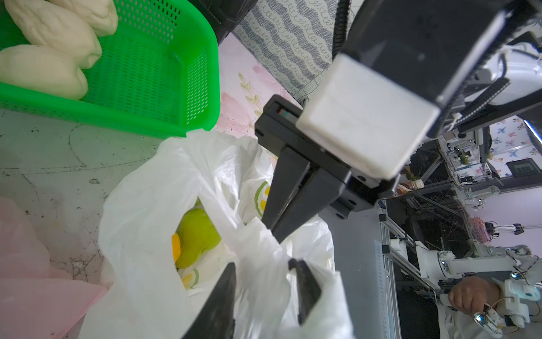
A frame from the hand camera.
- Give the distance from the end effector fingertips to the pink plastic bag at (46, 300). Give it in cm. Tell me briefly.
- Close to 28.8 cm.
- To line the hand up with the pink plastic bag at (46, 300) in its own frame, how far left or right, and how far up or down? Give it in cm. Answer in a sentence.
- Go 24.6 cm to the left and 13.5 cm down.
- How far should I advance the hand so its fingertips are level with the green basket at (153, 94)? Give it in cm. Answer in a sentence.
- I'd say 31.3 cm.
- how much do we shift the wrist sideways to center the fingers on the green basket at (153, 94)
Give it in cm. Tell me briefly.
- Should be 21.3 cm to the left.
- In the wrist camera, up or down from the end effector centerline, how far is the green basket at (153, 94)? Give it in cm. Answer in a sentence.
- Shift 3.6 cm up to line up.
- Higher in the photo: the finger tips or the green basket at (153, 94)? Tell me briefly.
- The green basket at (153, 94) is higher in the photo.
